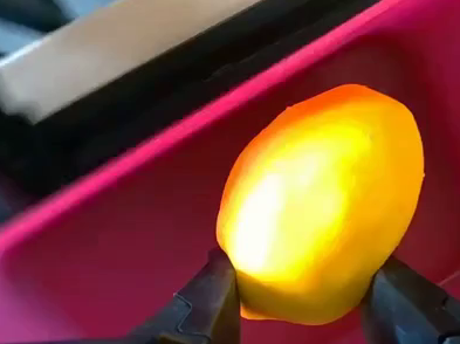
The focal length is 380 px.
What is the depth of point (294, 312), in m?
0.091
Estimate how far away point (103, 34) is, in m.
0.128
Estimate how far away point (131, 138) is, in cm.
12.9
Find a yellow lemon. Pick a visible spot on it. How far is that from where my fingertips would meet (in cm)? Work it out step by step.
Where the fingertips would meet: pixel (310, 265), depth ≈ 10.9 cm
Yellow lemon: pixel (320, 205), depth ≈ 8.5 cm
Ahead = object depth - fingertip depth = 8.5 - 10.9 = -2.4 cm
Right of the fingertips ≈ 0.0 cm
Down from the fingertips ≈ -1.7 cm
Straight-line distance = sqrt(ahead^2 + right^2 + down^2) = sqrt((-2.4)^2 + 0.0^2 + (-1.7)^2) = 2.9 cm
